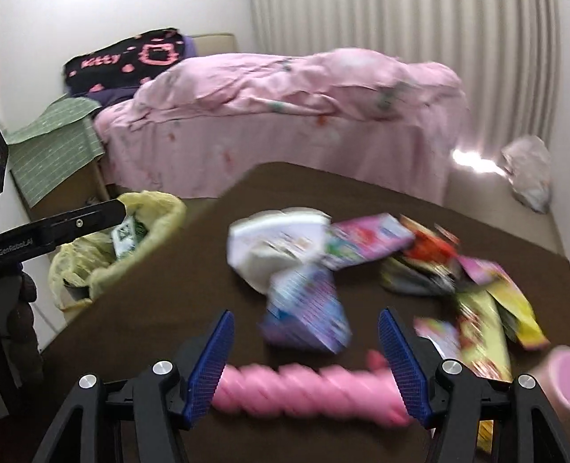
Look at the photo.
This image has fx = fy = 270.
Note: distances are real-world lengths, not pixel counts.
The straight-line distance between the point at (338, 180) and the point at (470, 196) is 1.33 m.
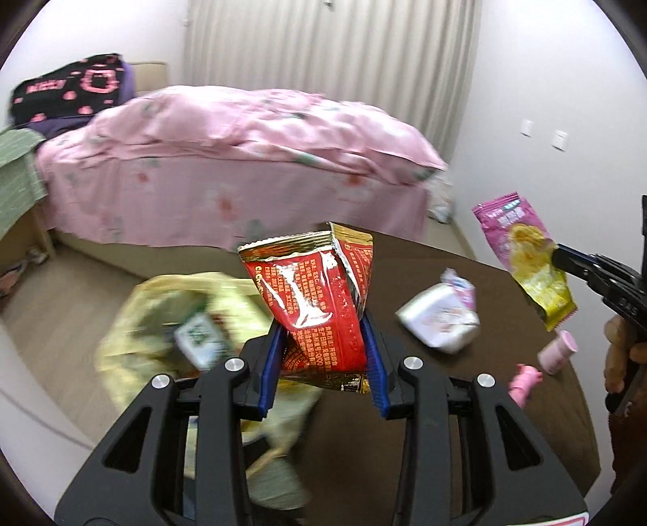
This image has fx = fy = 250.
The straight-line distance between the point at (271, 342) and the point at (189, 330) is 0.25 m.
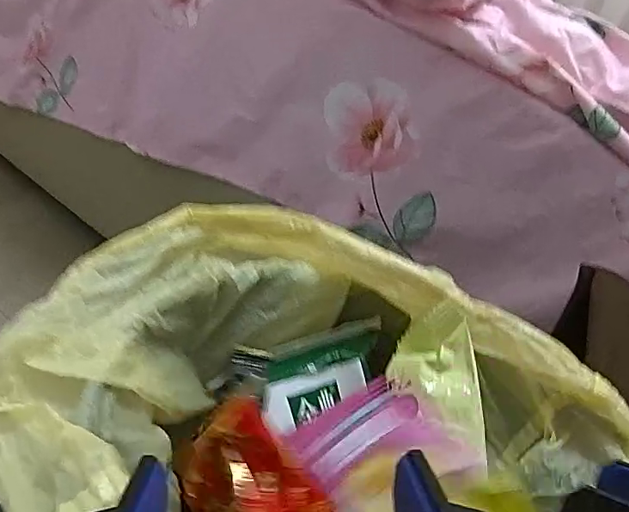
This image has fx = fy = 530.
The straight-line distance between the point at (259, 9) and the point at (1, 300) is 0.58 m.
